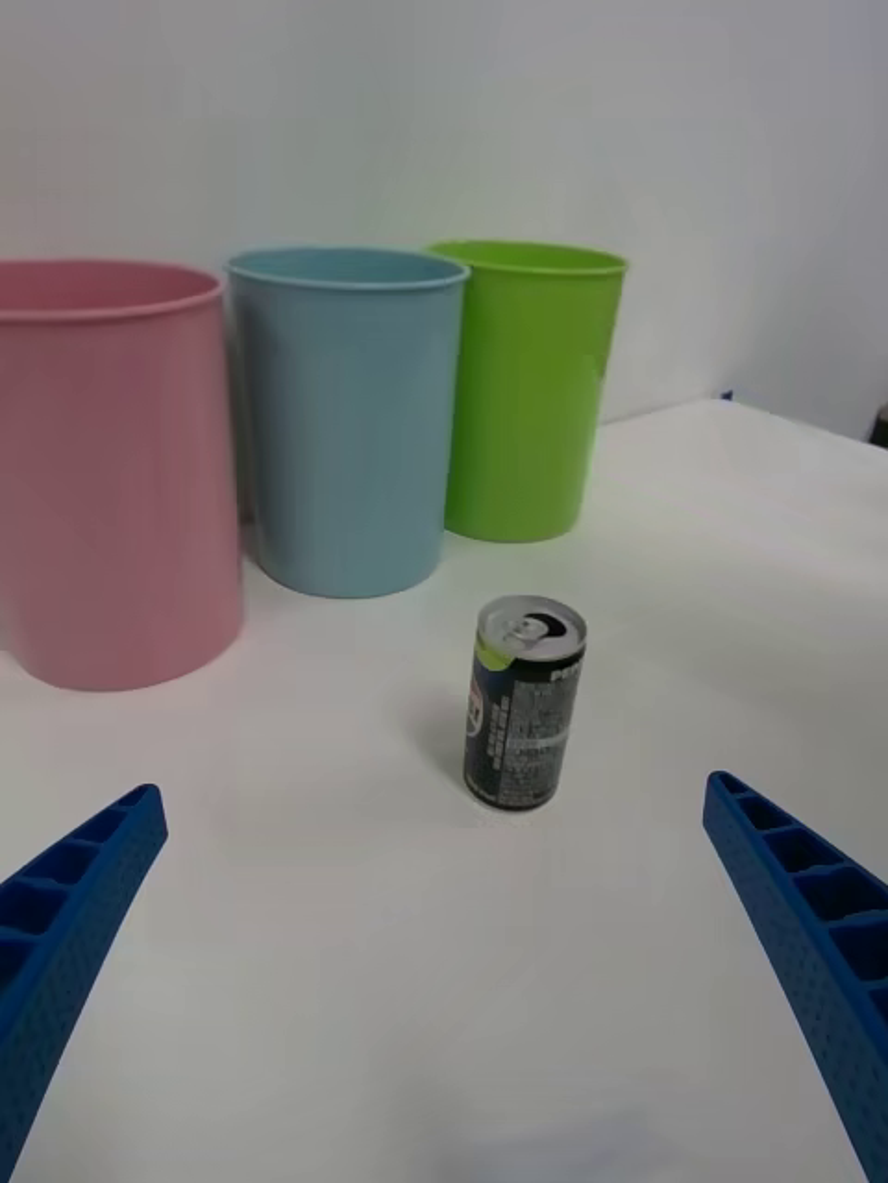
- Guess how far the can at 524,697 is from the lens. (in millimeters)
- About 338 mm.
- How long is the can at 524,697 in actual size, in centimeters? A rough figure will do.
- About 11 cm.
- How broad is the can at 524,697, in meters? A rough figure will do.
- About 0.05 m.
